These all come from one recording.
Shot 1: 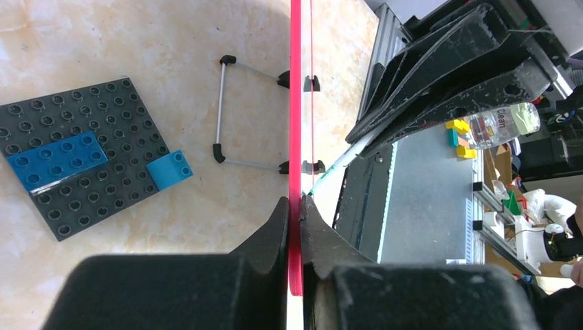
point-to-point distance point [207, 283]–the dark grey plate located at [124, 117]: 0.337 m
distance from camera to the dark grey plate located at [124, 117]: 0.313 m
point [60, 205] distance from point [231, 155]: 0.191 m
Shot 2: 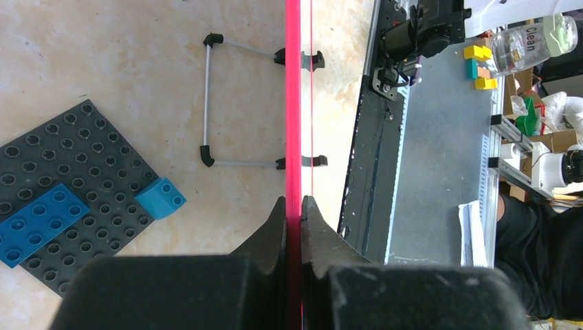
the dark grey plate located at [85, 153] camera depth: 0.268 m
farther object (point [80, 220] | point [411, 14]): Point [411, 14]
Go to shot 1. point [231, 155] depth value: 0.400 m
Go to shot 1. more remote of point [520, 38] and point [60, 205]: Point [60, 205]
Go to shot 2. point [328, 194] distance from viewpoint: 0.459 m
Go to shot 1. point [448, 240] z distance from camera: 0.723 m
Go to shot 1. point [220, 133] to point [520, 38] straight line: 0.327 m
